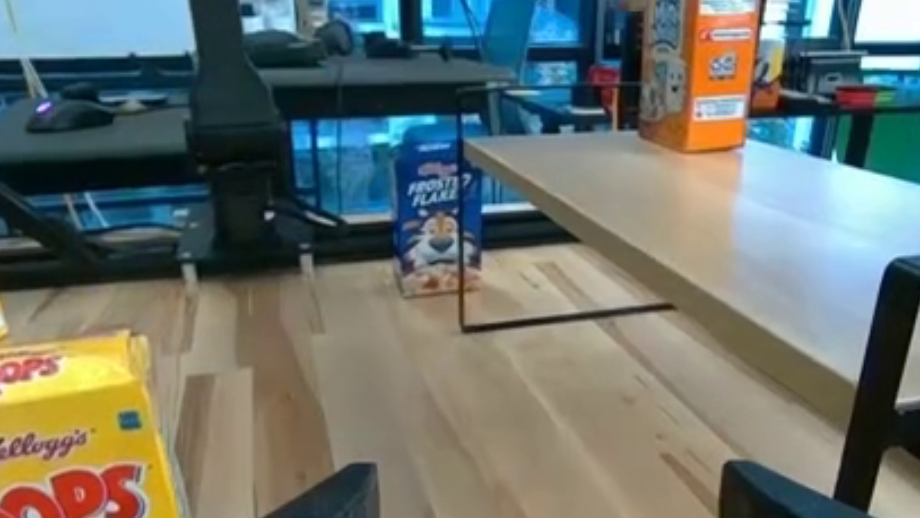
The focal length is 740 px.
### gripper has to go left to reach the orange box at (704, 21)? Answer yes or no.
no

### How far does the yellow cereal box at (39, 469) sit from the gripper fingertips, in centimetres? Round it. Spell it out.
twenty centimetres

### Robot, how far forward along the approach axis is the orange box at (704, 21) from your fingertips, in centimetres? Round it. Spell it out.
thirty-eight centimetres

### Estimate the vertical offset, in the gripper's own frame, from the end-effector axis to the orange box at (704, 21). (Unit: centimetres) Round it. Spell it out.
up by nine centimetres

